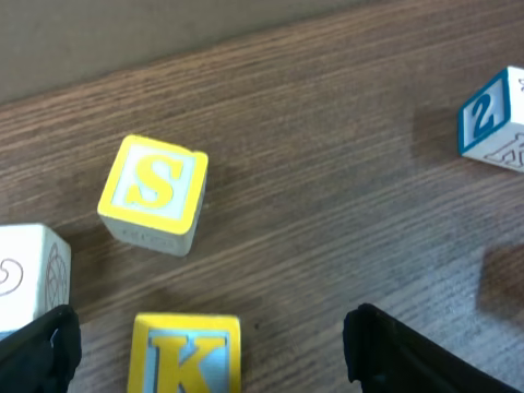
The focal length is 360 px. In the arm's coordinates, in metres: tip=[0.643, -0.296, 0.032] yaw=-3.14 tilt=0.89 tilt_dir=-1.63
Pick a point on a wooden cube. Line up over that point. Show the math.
Wooden cube: at (151, 200)
Going straight down, the gripper lands at: (214, 323)
Error right in the picture ≈ -0.021 m
Error up in the picture ≈ 0.038 m
Picture right, in the arm's axes = (cos(yaw), sin(yaw)) = (cos(-3.14), sin(-3.14)) = (-1.000, -0.002)
Picture up, in the arm's axes = (-sin(yaw), cos(yaw)) = (0.002, -1.000)
Move = error right * picture right + error up * picture up = -0.021 * (-1.000, -0.002) + 0.038 * (0.002, -1.000) = (0.021, -0.038) m
Goal = tip + move = (0.643, -0.296) + (0.021, -0.038) = (0.664, -0.334) m
Distance to move = sqrt(0.021^2 + (-0.038)^2) = 0.043 m
Lined up to begin with (within 0.02 m)? 0.043 >= 0.02, so no
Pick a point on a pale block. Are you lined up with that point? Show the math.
Pale block: at (1, 282)
Going straight down, the gripper lands at: (214, 323)
Error right in the picture ≈ -0.062 m
Error up in the picture ≈ 0.011 m
Picture right, in the arm's axes = (cos(yaw), sin(yaw)) = (cos(-3.14), sin(-3.14)) = (-1.000, -0.002)
Picture up, in the arm's axes = (-sin(yaw), cos(yaw)) = (0.002, -1.000)
Move = error right * picture right + error up * picture up = -0.062 * (-1.000, -0.002) + 0.011 * (0.002, -1.000) = (0.062, -0.011) m
Goal = tip + move = (0.643, -0.296) + (0.062, -0.011) = (0.705, -0.307) m
Distance to move = sqrt(0.062^2 + (-0.011)^2) = 0.063 m
Lined up (within 0.02 m)? 0.063 >= 0.02, so no
